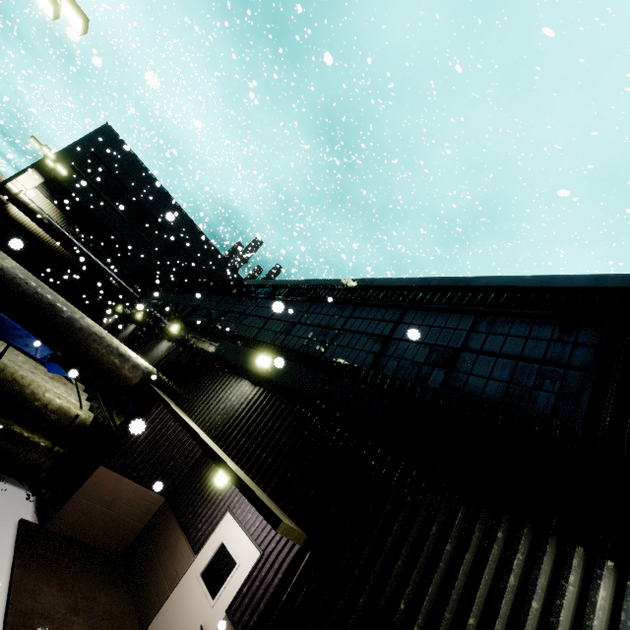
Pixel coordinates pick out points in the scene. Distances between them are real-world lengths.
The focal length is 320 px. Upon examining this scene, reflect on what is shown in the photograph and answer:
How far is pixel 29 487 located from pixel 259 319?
7.03 m

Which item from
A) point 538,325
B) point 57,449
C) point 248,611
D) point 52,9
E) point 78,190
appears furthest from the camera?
point 78,190

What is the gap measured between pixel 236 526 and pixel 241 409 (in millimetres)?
2764

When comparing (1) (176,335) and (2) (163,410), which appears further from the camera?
(1) (176,335)

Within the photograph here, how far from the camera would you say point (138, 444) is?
25.9ft

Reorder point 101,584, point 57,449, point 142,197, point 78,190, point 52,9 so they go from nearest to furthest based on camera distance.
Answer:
point 101,584
point 57,449
point 52,9
point 78,190
point 142,197

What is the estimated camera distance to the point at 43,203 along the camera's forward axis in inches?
862

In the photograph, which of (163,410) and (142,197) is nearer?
(163,410)

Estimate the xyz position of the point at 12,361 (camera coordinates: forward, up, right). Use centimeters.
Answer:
(881, -131, -847)

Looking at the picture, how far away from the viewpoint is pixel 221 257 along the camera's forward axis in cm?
3031

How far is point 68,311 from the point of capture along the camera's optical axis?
8.03 metres

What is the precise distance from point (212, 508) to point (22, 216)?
81.7 feet

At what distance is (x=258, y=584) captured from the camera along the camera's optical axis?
5543mm

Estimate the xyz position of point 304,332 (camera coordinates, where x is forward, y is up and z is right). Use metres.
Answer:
(6.96, -0.38, -0.23)

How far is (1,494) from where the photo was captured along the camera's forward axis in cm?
696

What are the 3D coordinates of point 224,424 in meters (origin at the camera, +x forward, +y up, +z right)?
(5.93, -2.06, -1.69)

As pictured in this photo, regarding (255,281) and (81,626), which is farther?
(255,281)

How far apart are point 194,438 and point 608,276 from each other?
6.21 meters

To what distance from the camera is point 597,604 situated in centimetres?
219

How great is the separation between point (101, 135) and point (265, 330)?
25369mm

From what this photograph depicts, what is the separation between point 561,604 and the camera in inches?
89.5

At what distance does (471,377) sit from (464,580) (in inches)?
84.4

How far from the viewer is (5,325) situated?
988 cm
